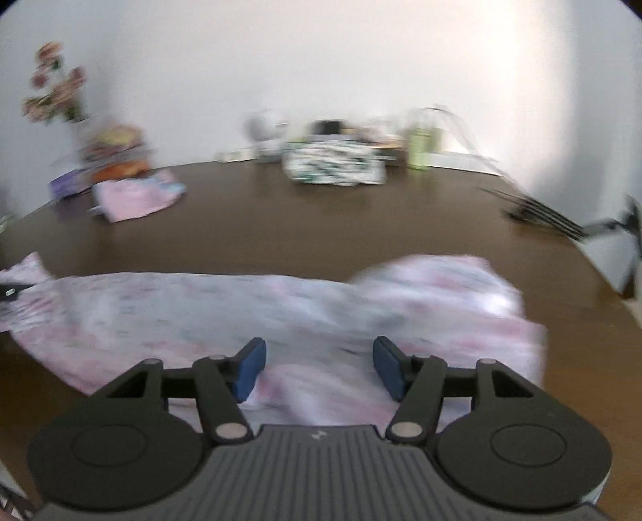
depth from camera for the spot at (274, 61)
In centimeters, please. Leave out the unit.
60.4

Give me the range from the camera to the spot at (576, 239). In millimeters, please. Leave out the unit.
306

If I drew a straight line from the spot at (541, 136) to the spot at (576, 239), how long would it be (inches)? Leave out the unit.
16.4

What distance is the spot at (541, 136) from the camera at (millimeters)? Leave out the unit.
537

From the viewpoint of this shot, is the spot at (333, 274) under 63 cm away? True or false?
true

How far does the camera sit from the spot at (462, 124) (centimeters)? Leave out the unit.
58.9

